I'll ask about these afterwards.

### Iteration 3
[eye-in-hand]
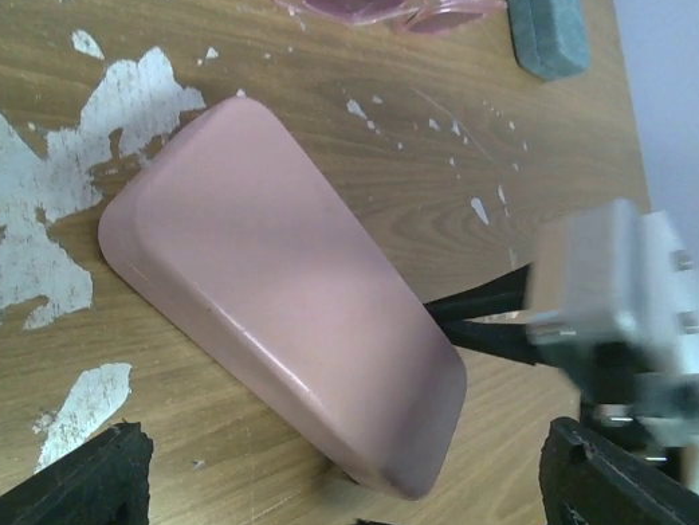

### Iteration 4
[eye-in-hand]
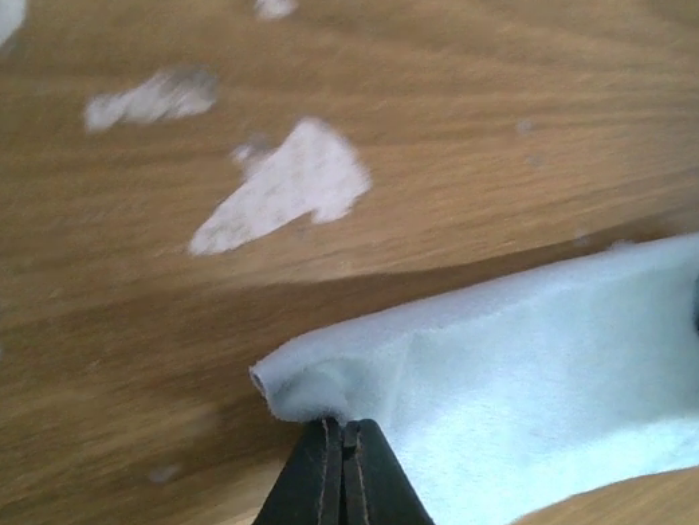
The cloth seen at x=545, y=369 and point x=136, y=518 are nine centimetres apart.
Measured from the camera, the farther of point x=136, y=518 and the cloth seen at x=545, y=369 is the cloth seen at x=545, y=369.
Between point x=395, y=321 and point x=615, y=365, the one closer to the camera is point x=395, y=321.
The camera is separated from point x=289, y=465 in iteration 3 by twenty centimetres.
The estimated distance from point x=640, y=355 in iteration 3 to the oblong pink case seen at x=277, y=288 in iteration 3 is ten centimetres.
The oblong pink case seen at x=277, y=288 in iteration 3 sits seventeen centimetres from the camera.
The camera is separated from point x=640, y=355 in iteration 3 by eleven centimetres.
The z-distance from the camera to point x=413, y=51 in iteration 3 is thirty centimetres.
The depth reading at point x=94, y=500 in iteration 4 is nine centimetres.
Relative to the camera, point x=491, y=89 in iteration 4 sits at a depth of eleven centimetres.
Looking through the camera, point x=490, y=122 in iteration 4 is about eleven centimetres away.
